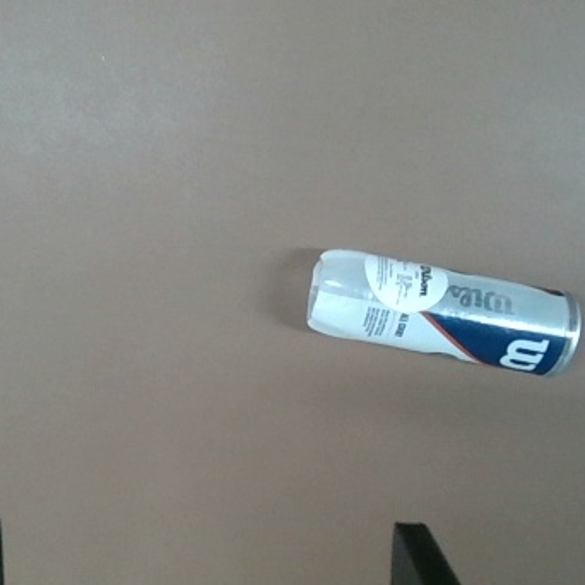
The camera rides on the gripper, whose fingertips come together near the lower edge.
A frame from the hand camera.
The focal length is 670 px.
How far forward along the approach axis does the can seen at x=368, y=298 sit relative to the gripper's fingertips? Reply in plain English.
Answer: Around 37.7 cm to go.
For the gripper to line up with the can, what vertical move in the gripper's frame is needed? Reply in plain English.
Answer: Just 3.9 cm up.
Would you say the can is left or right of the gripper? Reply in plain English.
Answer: Right!
